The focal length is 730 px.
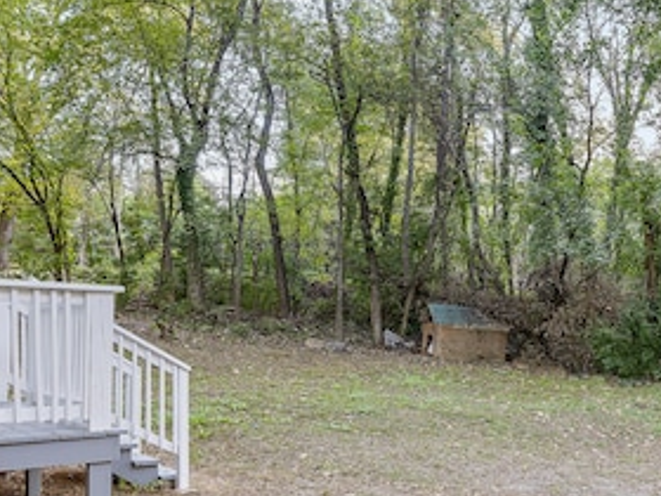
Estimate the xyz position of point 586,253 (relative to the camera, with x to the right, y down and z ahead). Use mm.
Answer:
(4111, 71, 11327)

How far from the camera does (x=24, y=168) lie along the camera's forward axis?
1607 centimetres

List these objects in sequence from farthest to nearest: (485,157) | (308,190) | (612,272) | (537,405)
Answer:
(308,190) > (485,157) > (612,272) > (537,405)

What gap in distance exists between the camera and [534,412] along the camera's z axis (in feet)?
27.3

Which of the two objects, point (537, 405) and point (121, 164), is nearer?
point (537, 405)

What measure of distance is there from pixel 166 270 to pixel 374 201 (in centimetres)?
449

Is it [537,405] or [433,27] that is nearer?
[537,405]

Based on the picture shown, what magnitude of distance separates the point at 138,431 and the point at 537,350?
363 inches

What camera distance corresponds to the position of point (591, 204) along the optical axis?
1167 cm

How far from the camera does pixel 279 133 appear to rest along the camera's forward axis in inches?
616

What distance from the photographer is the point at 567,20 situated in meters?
12.2

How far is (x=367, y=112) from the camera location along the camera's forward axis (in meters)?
14.8

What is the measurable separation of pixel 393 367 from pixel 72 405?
828cm

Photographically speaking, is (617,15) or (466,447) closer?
(466,447)

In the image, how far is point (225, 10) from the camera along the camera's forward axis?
14629 millimetres

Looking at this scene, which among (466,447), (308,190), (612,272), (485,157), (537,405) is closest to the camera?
(466,447)

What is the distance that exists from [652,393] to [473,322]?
387cm

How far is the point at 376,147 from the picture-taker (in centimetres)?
1657

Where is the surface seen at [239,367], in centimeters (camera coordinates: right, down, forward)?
(-126, 177, 1106)

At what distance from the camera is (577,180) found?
11.8 meters

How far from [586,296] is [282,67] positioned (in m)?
6.93

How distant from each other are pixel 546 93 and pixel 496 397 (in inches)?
220

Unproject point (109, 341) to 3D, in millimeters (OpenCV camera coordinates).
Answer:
(-1099, 502, 4065)
